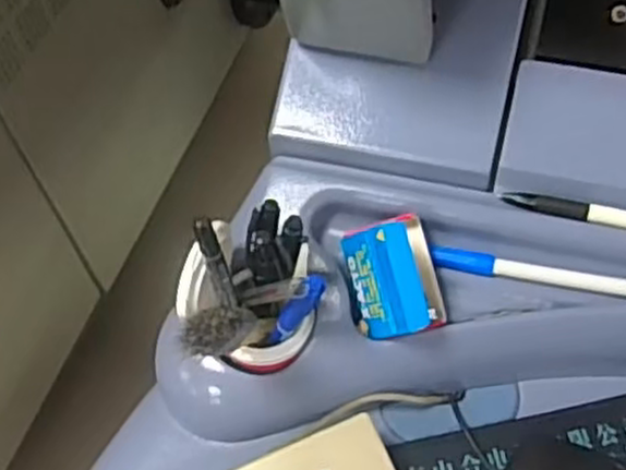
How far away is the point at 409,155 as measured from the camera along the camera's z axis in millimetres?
451

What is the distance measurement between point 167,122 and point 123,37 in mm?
168

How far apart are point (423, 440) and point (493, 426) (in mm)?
39

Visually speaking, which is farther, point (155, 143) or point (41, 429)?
point (155, 143)

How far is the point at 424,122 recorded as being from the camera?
1.469 feet

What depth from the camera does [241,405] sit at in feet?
1.44

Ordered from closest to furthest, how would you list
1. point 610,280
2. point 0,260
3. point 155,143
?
point 610,280 < point 0,260 < point 155,143

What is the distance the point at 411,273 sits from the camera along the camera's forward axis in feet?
1.30

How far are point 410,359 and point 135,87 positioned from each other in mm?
872

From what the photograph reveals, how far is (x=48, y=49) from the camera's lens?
99.3cm

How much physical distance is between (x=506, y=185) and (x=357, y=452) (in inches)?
6.33

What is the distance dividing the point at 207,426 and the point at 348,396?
3.16 inches

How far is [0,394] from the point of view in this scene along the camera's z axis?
1040 mm

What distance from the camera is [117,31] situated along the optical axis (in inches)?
44.24

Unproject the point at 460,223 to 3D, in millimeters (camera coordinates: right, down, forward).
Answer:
(80, -6, 441)

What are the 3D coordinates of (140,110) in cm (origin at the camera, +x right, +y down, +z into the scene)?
(-24.7, -17.7, 121.3)

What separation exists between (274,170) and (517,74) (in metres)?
0.14

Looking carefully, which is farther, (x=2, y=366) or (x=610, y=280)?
(x=2, y=366)

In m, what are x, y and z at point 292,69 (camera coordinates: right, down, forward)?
(-0.011, -0.091, 0.462)

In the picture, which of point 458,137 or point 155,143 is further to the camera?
point 155,143

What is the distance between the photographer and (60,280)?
1.11 m

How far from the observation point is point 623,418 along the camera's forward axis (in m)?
0.43

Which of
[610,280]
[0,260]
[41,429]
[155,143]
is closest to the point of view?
[610,280]
